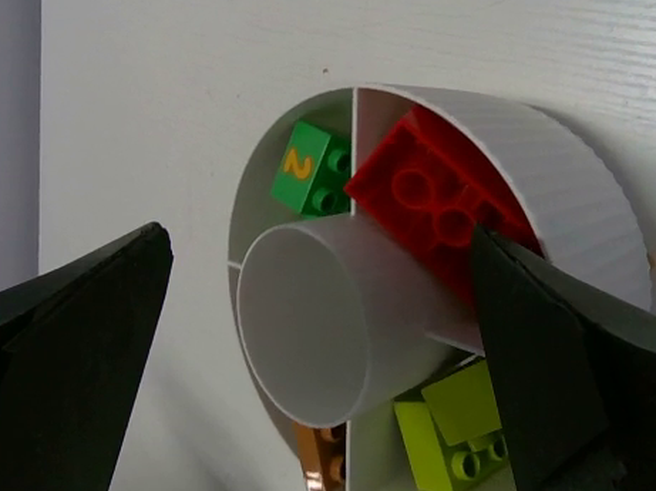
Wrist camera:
The estimated depth of the green lego at [310, 171] from the camera is 196 millimeters.
To be in line with the green lego at [310, 171], the fingertips should slide 5 millimeters to the left.
